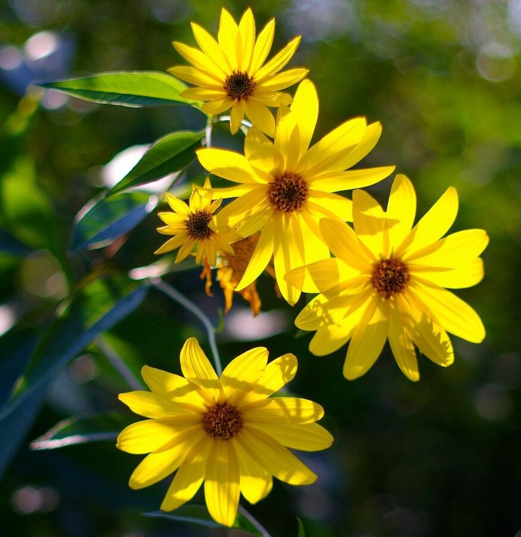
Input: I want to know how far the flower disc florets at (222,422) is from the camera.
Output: about 31.3 cm
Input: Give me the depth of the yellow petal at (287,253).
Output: about 31.5 cm
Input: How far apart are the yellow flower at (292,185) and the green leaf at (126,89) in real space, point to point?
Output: about 7.5 cm
